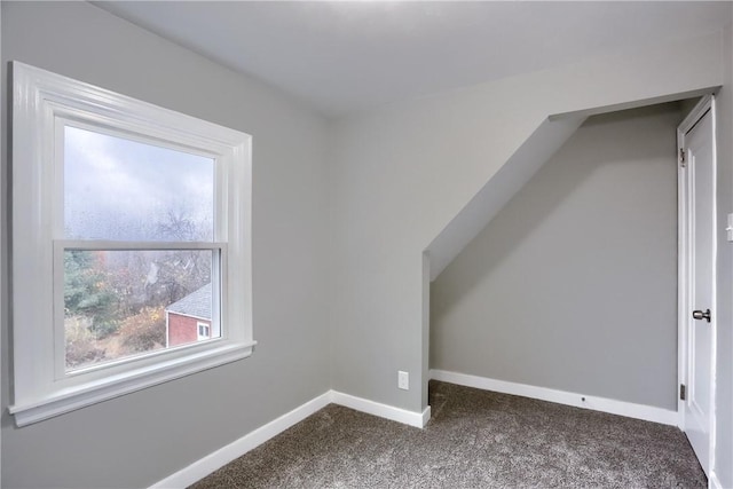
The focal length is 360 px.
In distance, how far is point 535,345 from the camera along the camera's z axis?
292 cm

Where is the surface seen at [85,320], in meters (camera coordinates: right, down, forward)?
(-1.22, 0.33, 1.57)

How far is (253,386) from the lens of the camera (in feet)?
7.29

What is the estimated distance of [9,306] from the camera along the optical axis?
131 centimetres

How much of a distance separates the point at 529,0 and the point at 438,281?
2283 mm

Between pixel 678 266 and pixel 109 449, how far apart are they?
3377 mm

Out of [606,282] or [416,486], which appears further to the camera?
[606,282]

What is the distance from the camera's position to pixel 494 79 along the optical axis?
2172 mm

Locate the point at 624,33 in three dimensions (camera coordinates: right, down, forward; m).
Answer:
(1.21, -0.98, 1.69)

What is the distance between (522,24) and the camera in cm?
161

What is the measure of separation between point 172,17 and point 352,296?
197cm

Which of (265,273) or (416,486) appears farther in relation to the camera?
(265,273)

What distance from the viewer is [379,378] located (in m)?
2.64

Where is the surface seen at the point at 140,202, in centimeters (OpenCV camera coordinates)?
(-110, -21, 175)

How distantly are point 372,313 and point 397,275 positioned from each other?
36 cm

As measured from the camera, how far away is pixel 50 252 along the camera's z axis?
142 cm

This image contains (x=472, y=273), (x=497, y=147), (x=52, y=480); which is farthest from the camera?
(x=472, y=273)

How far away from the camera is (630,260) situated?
257 centimetres

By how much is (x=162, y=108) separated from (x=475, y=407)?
2.81 m

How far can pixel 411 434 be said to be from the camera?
2361 millimetres

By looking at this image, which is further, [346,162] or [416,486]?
[346,162]

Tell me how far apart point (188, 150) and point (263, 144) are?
1.57ft

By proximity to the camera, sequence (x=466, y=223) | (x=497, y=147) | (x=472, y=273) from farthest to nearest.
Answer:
(x=472, y=273)
(x=466, y=223)
(x=497, y=147)
